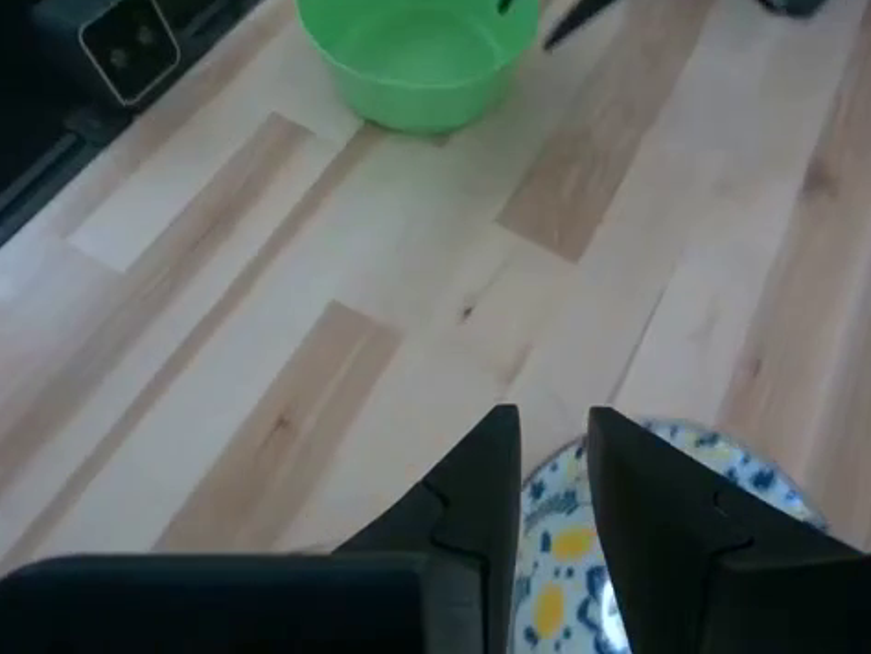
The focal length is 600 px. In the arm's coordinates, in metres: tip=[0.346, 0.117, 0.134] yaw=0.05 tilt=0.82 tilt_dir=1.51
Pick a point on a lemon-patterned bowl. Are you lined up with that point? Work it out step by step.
Lemon-patterned bowl: pixel (564, 601)
Where the gripper would land, going straight down: (480, 533)
Offset right in the image ≈ 0.031 m
Offset up in the image ≈ -0.026 m
Image right, in the arm's axes = (cos(yaw), sin(yaw)) = (cos(0.05), sin(0.05)) = (0.999, 0.050)
Image up, in the arm's axes = (-sin(yaw), cos(yaw)) = (-0.050, 0.999)
Move = offset right × image right + offset up × image up = 0.031 × (0.999, 0.050) + (-0.026) × (-0.050, 0.999) = (0.032, -0.024) m
Target = tip + move = (0.346, 0.117) + (0.032, -0.024) = (0.378, 0.093) m
Distance to move = √(0.032² + (-0.024)²) = 0.040 m
Lined up (within 0.02 m)? 0.040 ≥ 0.02, so no
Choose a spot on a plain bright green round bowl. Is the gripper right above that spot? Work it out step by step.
Plain bright green round bowl: pixel (422, 48)
Where the gripper would land, going straight down: (480, 533)
Offset right in the image ≈ -0.037 m
Offset up in the image ≈ 0.258 m
Image right, in the arm's axes = (cos(yaw), sin(yaw)) = (cos(0.05), sin(0.05)) = (0.999, 0.050)
Image up, in the arm's axes = (-sin(yaw), cos(yaw)) = (-0.050, 0.999)
Move = offset right × image right + offset up × image up = -0.037 × (0.999, 0.050) + 0.258 × (-0.050, 0.999) = (-0.050, 0.256) m
Target = tip + move = (0.346, 0.117) + (-0.050, 0.256) = (0.296, 0.373) m
Distance to move = √((-0.050)² + 0.256²) = 0.261 m
Lined up (within 0.02 m)? 0.261 ≥ 0.02, so no
